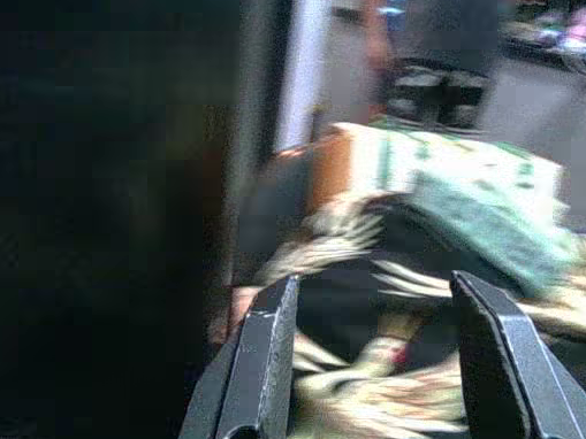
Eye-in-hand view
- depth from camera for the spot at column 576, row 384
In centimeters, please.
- Approximately 7.1 cm.
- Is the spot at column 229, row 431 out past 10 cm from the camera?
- nope
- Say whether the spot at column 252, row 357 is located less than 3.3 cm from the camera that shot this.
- nope
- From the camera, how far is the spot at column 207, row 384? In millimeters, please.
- The camera is 78 mm from the spot at column 207, row 384.
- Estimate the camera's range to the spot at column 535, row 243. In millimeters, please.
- Roughly 311 mm.
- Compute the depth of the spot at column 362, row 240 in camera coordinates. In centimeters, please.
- 34.5 cm, roughly.
